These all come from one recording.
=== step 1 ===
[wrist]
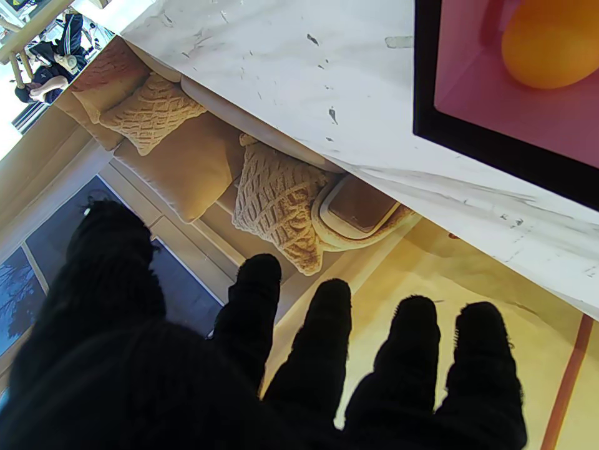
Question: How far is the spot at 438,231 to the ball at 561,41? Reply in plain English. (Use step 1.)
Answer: A straight line from the spot at 438,231 to the ball at 561,41 would be 0.386 metres long.

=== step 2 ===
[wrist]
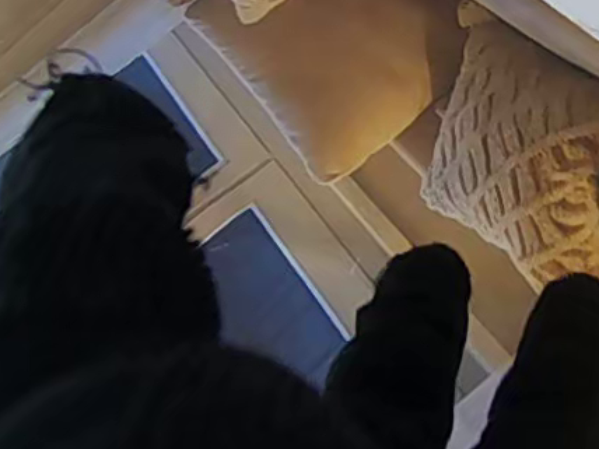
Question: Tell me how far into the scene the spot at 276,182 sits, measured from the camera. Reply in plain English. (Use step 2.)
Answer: The z-distance from the camera to the spot at 276,182 is 0.672 metres.

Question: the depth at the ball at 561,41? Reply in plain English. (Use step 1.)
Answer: Relative to the camera, the ball at 561,41 sits at a depth of 0.135 metres.

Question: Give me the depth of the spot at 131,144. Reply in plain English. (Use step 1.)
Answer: The spot at 131,144 has a depth from the camera of 0.760 metres.

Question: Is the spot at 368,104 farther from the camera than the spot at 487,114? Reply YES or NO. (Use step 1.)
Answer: YES

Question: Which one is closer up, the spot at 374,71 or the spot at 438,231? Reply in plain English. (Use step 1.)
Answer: For the spot at 374,71 versus the spot at 438,231, closer to the camera is the spot at 374,71.

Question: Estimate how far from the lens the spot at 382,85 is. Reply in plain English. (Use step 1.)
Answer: The range from the camera to the spot at 382,85 is 0.278 metres.

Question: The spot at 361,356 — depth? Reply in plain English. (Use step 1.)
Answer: The camera sees the spot at 361,356 at a depth of 0.451 metres.

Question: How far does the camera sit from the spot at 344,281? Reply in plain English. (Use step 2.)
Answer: The image puts the spot at 344,281 at a depth of 0.592 metres.

